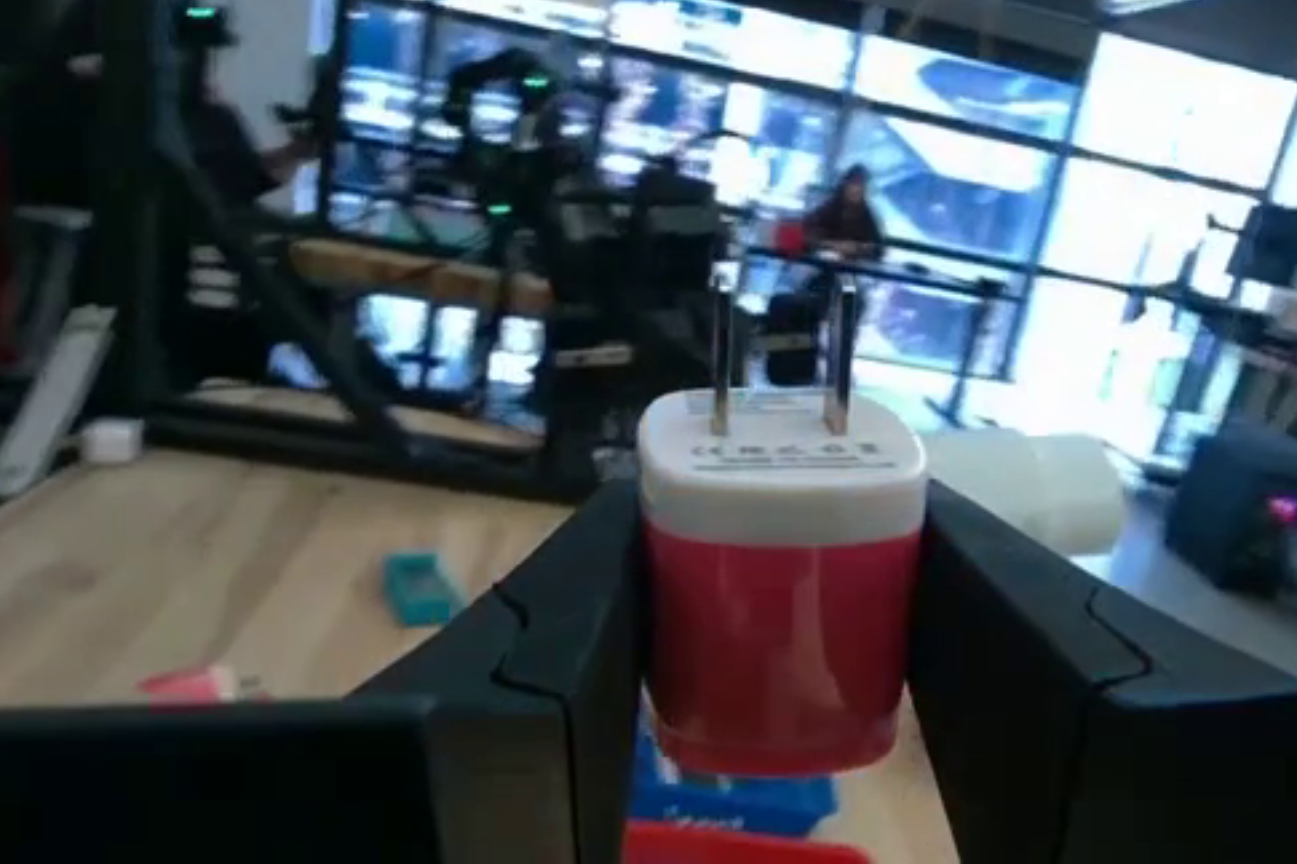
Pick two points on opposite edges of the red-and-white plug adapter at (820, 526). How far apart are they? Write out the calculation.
Real size ≈ 2.8 cm
Edges: (645, 526), (921, 526)
Size in pixels = 921 − 645 = 276 px
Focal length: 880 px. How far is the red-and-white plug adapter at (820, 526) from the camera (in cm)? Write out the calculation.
Depth = focal length × real size ÷ size in pixels = 880 × 2.8 ÷ 276 = 8.9 cm
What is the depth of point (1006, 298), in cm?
446.9
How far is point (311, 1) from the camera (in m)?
2.84
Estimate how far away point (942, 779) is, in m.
0.09
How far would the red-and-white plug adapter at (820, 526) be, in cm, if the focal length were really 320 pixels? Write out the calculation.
Depth = focal length × real size ÷ size in pixels = 320 × 2.8 ÷ 276 = 3.2 cm
